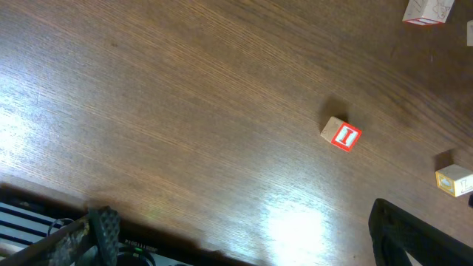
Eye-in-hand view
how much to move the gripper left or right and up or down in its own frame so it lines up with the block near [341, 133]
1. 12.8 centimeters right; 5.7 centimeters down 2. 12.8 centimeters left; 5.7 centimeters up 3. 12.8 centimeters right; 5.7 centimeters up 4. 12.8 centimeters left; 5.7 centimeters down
1. 12.8 centimeters right; 5.7 centimeters down
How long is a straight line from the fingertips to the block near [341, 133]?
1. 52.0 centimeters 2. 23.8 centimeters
2. 23.8 centimeters
